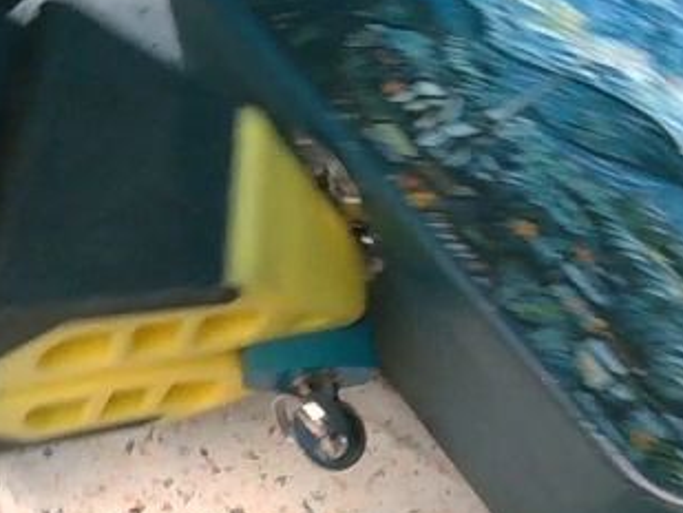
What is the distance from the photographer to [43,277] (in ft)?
0.372

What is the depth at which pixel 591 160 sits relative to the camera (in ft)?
0.482

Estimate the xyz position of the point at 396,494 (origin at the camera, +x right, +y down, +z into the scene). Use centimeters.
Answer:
(1.3, 5.4, 19.3)

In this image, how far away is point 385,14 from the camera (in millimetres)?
166

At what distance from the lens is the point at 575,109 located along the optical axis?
0.153 metres

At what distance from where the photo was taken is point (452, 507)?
7.50 inches

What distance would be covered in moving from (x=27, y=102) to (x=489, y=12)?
0.086m

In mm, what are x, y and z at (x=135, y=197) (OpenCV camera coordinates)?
(-29, -8, 126)

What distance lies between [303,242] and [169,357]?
0.029 m

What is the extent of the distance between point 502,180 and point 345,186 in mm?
28

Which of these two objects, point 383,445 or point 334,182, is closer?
point 334,182

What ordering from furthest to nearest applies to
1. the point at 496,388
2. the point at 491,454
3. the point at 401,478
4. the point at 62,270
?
the point at 401,478 → the point at 491,454 → the point at 496,388 → the point at 62,270

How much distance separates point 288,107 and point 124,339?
0.056 m

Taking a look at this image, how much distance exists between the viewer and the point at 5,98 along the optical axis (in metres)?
0.132

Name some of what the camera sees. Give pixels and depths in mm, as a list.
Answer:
- box (670, 140): 148 mm
- key (330, 425): 150 mm

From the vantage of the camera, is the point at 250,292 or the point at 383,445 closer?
the point at 250,292

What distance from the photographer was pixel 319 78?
15.9cm

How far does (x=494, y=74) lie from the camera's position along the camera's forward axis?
158 mm
